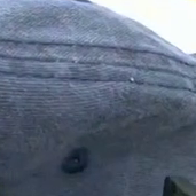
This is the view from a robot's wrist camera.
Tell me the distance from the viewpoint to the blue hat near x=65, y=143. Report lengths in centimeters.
approximately 10.7 centimeters
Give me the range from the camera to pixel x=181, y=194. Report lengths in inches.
approximately 3.8 inches
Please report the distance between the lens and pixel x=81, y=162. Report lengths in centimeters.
approximately 11.4 centimeters
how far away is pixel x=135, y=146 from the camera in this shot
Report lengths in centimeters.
approximately 12.0 centimeters
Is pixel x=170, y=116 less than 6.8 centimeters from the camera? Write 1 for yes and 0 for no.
0
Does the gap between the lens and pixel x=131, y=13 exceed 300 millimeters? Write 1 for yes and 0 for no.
1
